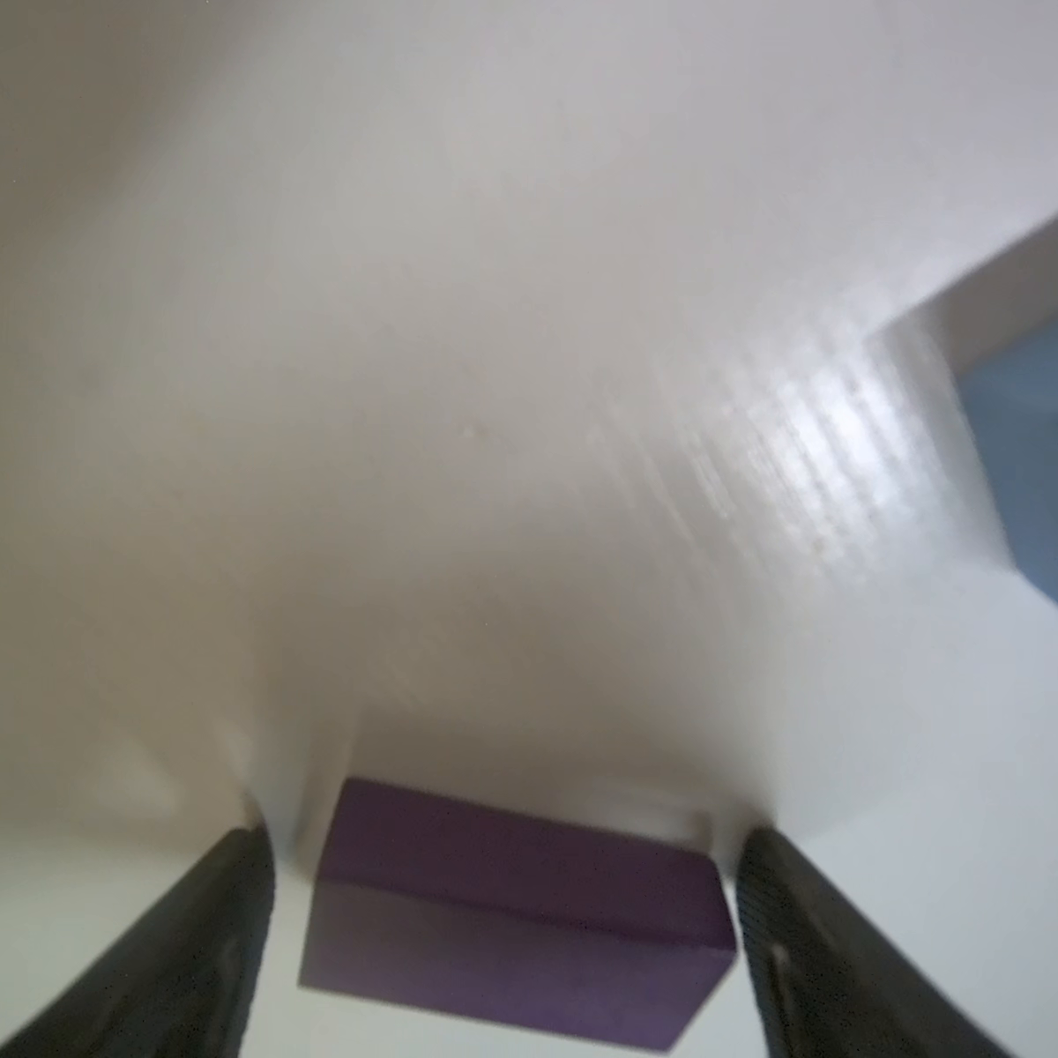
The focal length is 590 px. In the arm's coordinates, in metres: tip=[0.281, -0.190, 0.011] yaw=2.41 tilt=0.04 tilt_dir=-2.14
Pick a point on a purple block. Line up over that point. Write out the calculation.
Purple block: at (481, 912)
Spot straight below the gripper: (507, 861)
Error right in the picture ~ -0.004 m
Error up in the picture ~ 0.010 m (as if seen from straight overhead; perspective puts the point's pixel below the landing spot)
Picture right, in the arm's axes = (cos(yaw), sin(yaw)) = (cos(2.41), sin(2.41)) = (-0.744, 0.668)
Picture up, in the arm's axes = (-sin(yaw), cos(yaw)) = (-0.668, -0.744)
Move = error right * picture right + error up * picture up = -0.004 * (-0.744, 0.668) + 0.010 * (-0.668, -0.744) = (-0.004, -0.010) m
Target = tip + move = (0.281, -0.190) + (-0.004, -0.010) = (0.277, -0.200) m
Distance to move = sqrt((-0.004)**2 + (-0.010)**2) = 0.011 m
Lined up to begin with (within 0.02 m)? 0.011 < 0.02, so yes
